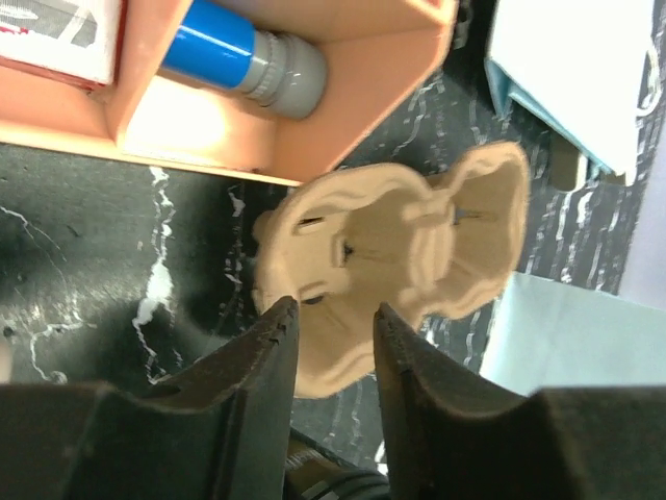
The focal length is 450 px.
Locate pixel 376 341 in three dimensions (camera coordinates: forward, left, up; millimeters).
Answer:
(115, -11, -23)

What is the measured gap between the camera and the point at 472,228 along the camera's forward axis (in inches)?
12.54

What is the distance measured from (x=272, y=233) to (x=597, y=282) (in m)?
0.581

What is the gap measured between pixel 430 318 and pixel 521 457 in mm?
318

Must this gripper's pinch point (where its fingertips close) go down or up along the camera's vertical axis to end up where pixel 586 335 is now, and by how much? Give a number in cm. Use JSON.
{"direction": "down", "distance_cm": 5.3}

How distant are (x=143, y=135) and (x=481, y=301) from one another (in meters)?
0.225

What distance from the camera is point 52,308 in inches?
6.68

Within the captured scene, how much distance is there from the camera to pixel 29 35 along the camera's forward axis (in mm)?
115

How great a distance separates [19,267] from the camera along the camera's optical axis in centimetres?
16.0

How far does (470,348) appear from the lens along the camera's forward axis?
15.70 inches

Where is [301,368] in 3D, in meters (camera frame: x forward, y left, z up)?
(0.205, 0.014, -0.054)

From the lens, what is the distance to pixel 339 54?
18.2 centimetres

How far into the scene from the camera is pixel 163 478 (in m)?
0.043

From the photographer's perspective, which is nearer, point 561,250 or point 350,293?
point 350,293

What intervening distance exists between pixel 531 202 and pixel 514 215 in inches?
5.11

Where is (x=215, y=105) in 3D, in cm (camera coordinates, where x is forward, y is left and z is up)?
(19.1, 4.9, 6.1)

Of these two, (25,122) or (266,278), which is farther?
(266,278)

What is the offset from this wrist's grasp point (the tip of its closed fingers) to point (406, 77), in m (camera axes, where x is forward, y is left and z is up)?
(0.008, -0.025, 0.079)

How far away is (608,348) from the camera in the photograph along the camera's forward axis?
0.358m

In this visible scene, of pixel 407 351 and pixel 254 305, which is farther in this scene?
pixel 254 305

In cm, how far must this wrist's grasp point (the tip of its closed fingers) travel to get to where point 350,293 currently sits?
10.6

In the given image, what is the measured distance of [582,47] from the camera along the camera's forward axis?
1.079ft

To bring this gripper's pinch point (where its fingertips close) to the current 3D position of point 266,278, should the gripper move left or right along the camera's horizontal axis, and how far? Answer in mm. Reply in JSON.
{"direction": "left", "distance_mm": 26}

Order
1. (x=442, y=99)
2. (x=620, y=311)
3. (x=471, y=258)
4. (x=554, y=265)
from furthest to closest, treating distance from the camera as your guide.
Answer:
(x=554, y=265), (x=620, y=311), (x=471, y=258), (x=442, y=99)

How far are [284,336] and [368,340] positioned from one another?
5.11 inches

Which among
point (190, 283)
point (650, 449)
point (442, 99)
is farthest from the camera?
point (442, 99)

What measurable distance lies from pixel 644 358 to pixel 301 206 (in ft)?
1.055
